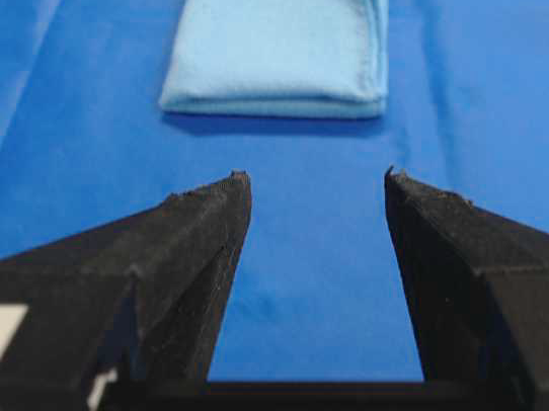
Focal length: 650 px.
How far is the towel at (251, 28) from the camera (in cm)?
45.4
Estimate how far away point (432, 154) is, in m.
0.393
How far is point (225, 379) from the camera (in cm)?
31.1
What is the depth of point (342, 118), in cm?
41.7
